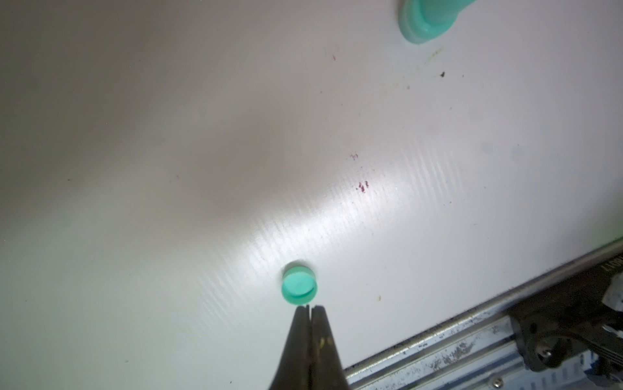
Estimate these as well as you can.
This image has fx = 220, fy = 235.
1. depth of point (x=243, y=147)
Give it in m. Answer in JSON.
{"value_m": 0.133}
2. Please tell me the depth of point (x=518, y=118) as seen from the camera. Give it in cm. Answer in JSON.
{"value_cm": 14.2}
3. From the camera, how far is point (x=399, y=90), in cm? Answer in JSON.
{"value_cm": 13.1}
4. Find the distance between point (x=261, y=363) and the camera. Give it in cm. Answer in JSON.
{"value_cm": 18.1}
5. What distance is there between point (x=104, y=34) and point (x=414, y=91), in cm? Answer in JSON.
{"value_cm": 17.2}
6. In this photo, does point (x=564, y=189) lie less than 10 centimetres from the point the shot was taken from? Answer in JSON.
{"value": false}
